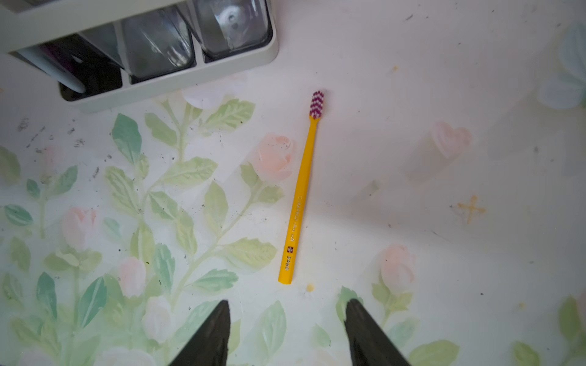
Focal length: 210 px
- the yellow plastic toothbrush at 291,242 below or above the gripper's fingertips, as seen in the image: above
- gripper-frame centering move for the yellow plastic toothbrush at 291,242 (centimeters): right by 0.3; down by 4.4
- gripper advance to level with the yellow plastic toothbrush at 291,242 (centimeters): 9.7
